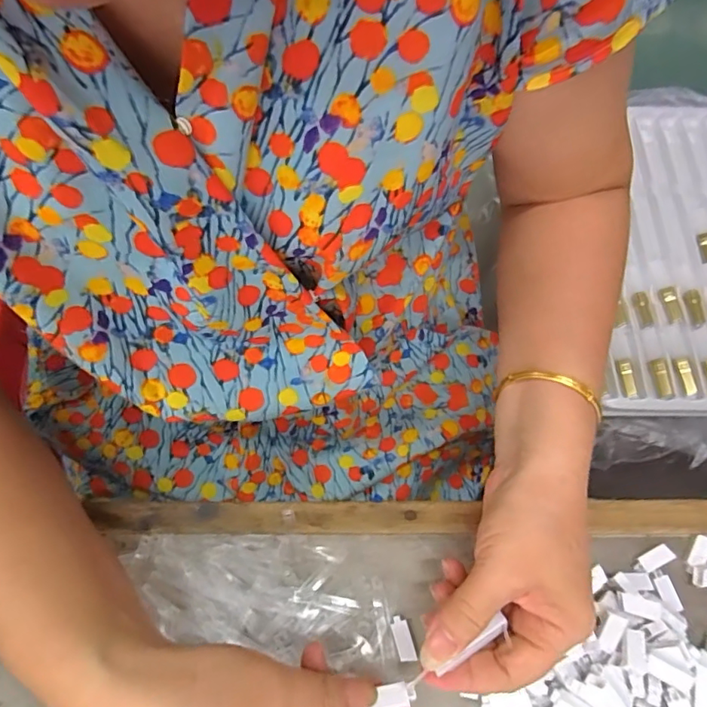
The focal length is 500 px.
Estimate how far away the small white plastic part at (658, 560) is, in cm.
31.2
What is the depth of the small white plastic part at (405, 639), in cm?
29.7
